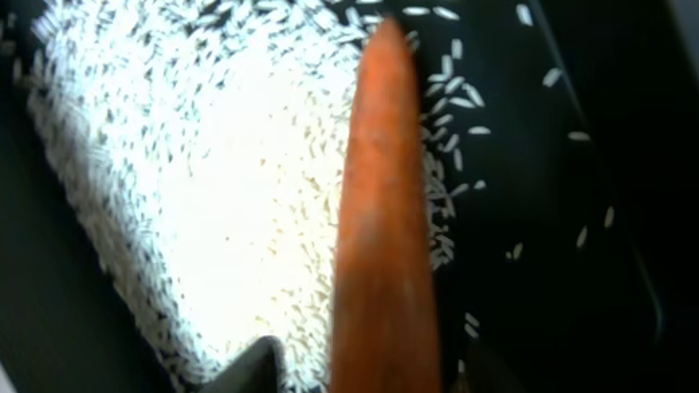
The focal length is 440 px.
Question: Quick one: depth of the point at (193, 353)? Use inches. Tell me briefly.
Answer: In this image, the depth of the point at (193, 353) is roughly 6.1 in.

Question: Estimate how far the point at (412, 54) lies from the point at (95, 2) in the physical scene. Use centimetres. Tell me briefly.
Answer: The distance separating the point at (95, 2) and the point at (412, 54) is roughly 10.5 cm.

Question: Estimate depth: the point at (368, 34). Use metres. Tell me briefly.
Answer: From the lens, the point at (368, 34) is about 0.142 m away.

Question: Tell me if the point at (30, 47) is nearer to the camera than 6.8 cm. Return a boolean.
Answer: false

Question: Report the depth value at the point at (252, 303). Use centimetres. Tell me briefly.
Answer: Along the camera's viewing axis, the point at (252, 303) is 15.1 cm out.

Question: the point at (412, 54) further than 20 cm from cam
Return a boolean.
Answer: false

